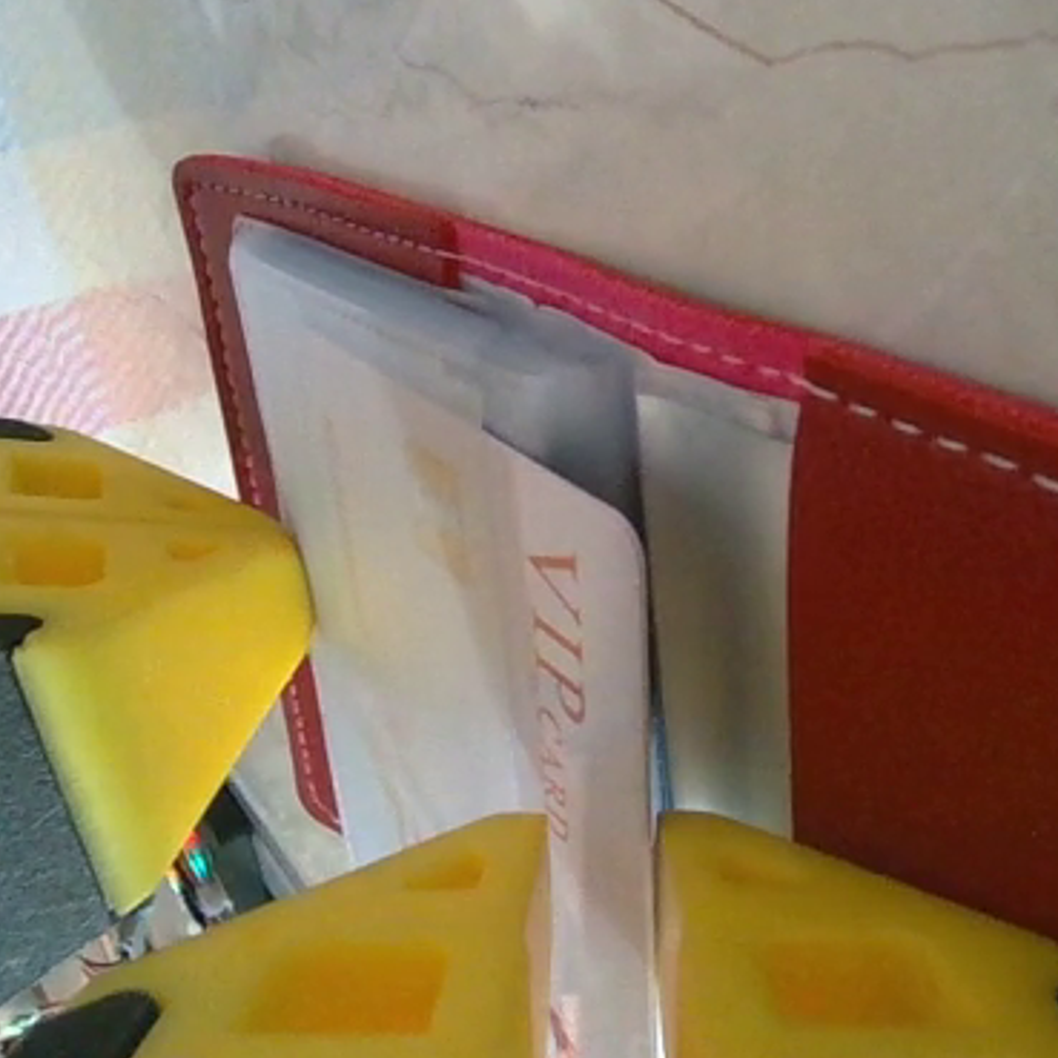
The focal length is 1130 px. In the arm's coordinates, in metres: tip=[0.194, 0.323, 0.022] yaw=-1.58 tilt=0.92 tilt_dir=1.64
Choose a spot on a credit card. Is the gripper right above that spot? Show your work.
Credit card: pixel (540, 640)
Where the gripper would land: (610, 864)
Error right in the picture ≈ -0.009 m
Error up in the picture ≈ 0.018 m
Picture right, in the arm's axes = (cos(yaw), sin(yaw)) = (cos(-1.58), sin(-1.58)) = (-0.009, -1.000)
Picture up, in the arm's axes = (-sin(yaw), cos(yaw)) = (1.000, -0.009)
Move = error right × picture right + error up × picture up = -0.009 × (-0.009, -1.000) + 0.018 × (1.000, -0.009) = (0.018, 0.009) m
New position = tip + move = (0.194, 0.323) + (0.018, 0.009) = (0.212, 0.332) m
Length of the move = √(0.018² + 0.009²) = 0.02012 m
Lined up (within 0.02 m)? 0.02012 ≥ 0.02, so no
